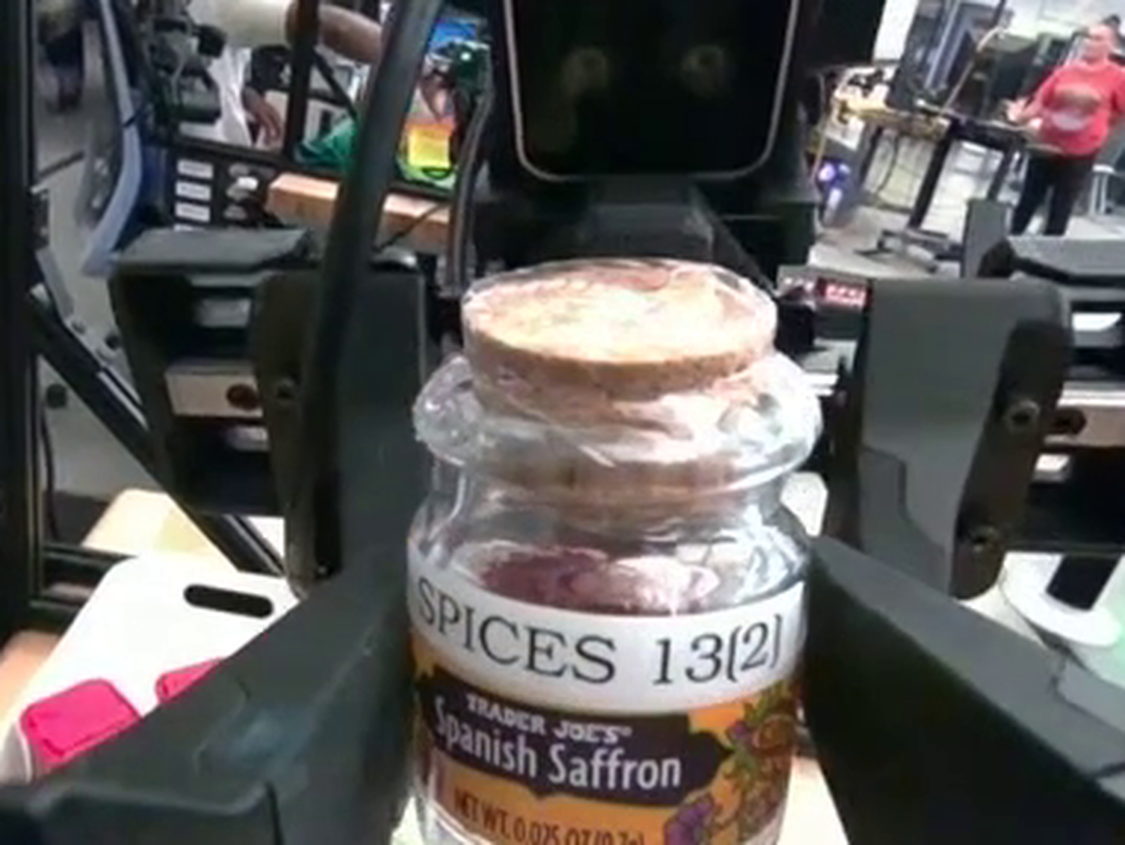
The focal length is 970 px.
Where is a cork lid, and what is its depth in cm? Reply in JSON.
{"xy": [627, 329], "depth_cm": 8.5}
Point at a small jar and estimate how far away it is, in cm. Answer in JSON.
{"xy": [621, 415], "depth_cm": 8.2}
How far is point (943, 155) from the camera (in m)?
4.794
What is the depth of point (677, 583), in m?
0.084
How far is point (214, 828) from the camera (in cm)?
5.3
